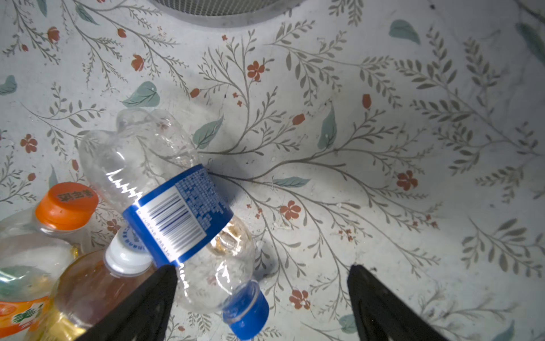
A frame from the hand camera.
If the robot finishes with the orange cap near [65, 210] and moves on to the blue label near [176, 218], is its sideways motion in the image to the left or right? right
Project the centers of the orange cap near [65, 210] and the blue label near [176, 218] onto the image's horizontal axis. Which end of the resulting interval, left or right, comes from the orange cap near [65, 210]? left
